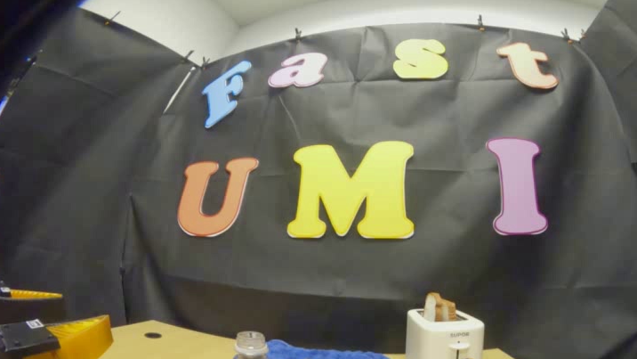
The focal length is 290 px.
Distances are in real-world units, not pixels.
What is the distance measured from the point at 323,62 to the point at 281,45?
1.181ft

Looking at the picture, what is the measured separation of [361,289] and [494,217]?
15.84 inches

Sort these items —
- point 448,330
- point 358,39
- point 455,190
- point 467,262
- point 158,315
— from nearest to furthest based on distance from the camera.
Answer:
1. point 448,330
2. point 467,262
3. point 455,190
4. point 158,315
5. point 358,39

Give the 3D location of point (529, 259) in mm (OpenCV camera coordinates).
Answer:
(516, 206, 534)

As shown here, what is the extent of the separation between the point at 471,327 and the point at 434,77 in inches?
35.24

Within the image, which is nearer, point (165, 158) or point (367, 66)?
point (367, 66)

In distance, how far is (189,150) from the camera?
1146mm

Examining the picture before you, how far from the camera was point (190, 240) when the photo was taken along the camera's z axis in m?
0.924

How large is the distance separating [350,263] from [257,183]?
428 mm

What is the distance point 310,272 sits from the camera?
2.398 feet

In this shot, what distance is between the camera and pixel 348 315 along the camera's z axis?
655 millimetres

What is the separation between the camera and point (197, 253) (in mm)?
892

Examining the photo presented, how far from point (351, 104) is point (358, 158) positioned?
243mm

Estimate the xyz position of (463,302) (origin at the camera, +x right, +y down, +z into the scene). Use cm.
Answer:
(35.2, 33.8, 57.2)

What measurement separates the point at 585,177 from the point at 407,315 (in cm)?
66.4

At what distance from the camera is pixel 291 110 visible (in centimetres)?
102.6

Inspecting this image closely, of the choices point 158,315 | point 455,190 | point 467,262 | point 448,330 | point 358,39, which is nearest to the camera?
point 448,330

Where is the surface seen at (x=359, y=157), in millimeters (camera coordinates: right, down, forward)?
(119, -76, 838)

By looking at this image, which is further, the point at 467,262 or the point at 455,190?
the point at 455,190

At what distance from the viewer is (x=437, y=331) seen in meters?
0.387

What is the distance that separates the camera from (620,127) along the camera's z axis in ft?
1.723

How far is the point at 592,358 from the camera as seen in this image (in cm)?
33.5

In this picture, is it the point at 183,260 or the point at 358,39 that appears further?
the point at 358,39
